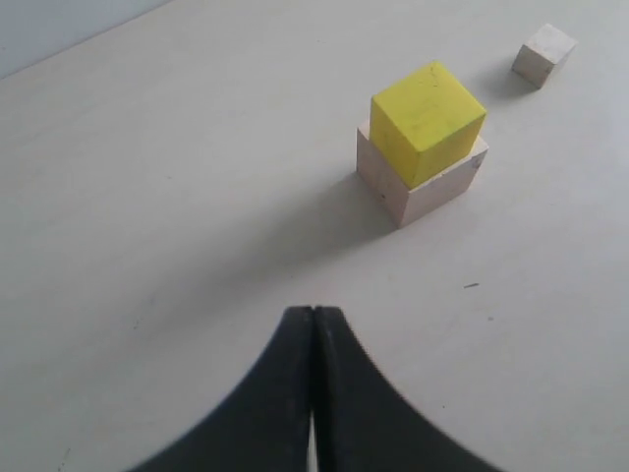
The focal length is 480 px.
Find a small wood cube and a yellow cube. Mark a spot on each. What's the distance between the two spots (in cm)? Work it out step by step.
Small wood cube: pixel (407, 206), depth ≈ 41.9 cm
Yellow cube: pixel (427, 118), depth ≈ 35.1 cm
Difference across the image ≈ 6.2 cm
Depth difference = 41.9 − 35.1 = 6.8 cm
Total distance = √(difference across the image² + depth difference²) = √(6.2² + 6.8²) = 9.2 cm
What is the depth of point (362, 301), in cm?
43.9
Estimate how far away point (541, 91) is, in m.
0.513
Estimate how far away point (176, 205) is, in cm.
49.0
